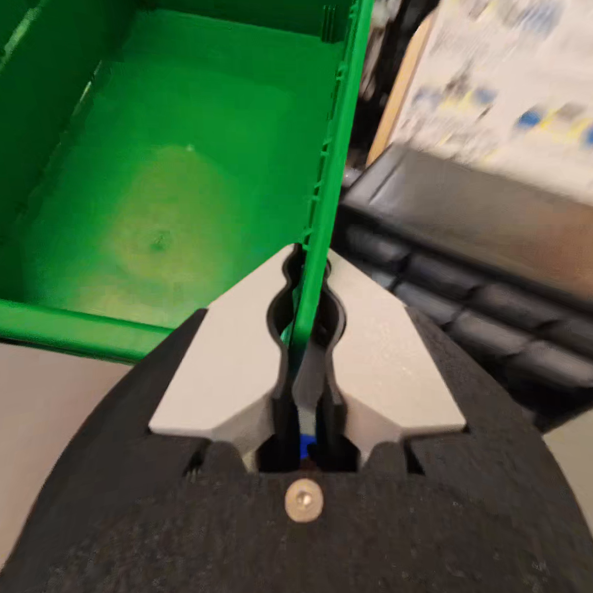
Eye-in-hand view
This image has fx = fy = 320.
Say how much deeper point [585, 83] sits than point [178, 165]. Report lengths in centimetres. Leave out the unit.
12.0
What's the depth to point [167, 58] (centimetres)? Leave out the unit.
25.3
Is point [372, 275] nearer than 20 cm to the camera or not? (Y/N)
N
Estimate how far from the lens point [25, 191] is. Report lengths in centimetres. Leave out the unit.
21.4
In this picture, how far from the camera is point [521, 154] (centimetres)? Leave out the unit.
38.9
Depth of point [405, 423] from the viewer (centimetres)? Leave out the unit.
6.5
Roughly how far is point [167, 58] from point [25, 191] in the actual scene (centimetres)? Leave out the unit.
14.8
